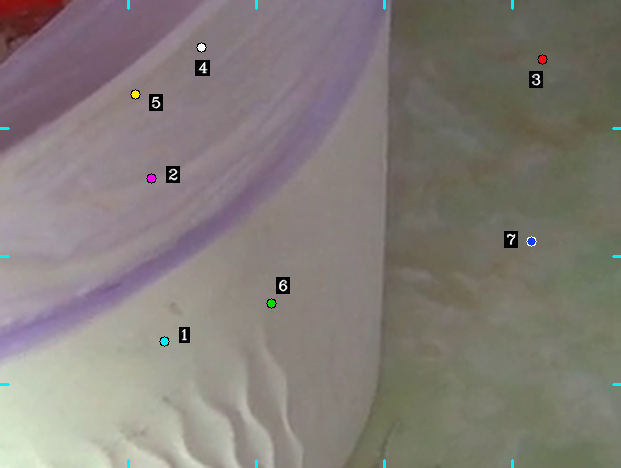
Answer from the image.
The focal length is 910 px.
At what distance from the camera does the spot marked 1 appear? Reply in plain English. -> From the viewpoint of this photo, the spot marked 1 is 19.1 cm away.
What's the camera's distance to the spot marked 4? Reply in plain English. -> In this image, the depth of the spot marked 4 is roughly 14.2 cm.
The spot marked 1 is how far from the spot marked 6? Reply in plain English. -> The actual distance between the spot marked 6 and the spot marked 1 is close to 3.5 cm.
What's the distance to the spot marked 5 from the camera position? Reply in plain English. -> The scene depth at the spot marked 5 is 13.6 cm.
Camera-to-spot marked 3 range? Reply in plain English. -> From the lens, the spot marked 3 is about 50.6 cm away.
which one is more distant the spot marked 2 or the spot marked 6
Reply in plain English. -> Between the spot marked 2 and the spot marked 6, the one lying at greater depth is the spot marked 6.
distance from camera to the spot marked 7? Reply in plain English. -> The camera's distance to the spot marked 7 comes out to 45.0 cm.
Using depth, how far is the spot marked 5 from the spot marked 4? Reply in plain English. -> The direct distance between the spot marked 5 and the spot marked 4 works out to 1.4 cm.
